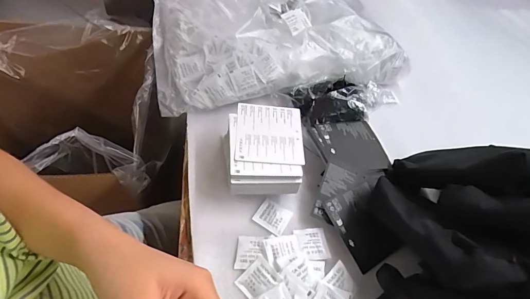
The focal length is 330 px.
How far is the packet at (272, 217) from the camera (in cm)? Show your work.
Edges: (258, 207), (287, 226)
Actual size ≈ 4.5 cm
Size in pixels = √((287 - 258)² + (226 - 207)²) = 35 px
Depth = focal length · actual size / size in pixels = 330 · 4.5 / 35 = 42.4 cm
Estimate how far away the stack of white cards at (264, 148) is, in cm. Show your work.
Edges: (264, 105), (264, 194)
Actual size ≈ 12.5 cm
Size in pixels = 194 - 105 = 89 px
Depth = focal length · actual size / size in pixels = 330 · 12.5 / 89 = 46.3 cm
